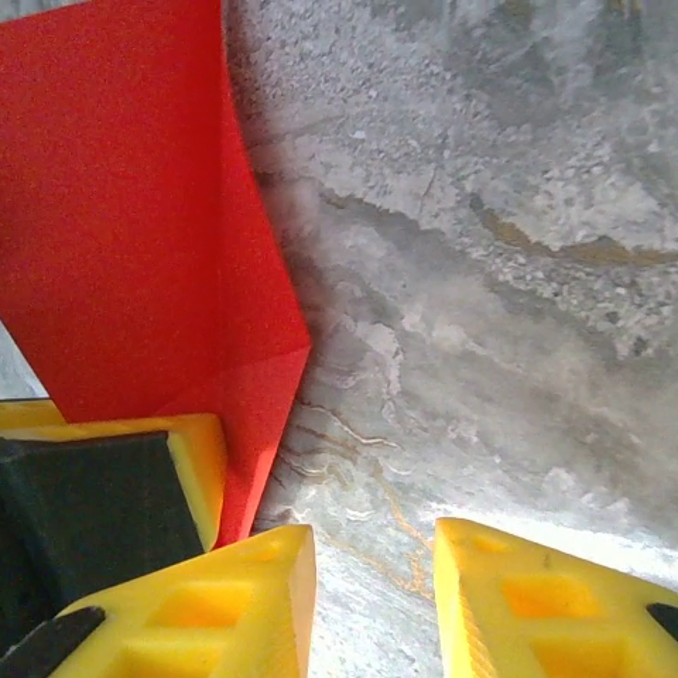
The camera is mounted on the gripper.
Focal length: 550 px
Prompt: Is the red paper at (82, 175) beyond where the jaws end up after a 5 centimeters advance along their pointing direction? (Y/N)
Response: Y.

Prompt: Where do I need to move, side to side and up and down, to be pointing at the red paper at (82, 175)?
Response: Correction is 7.9 centimeters left and 4.9 centimeters up.

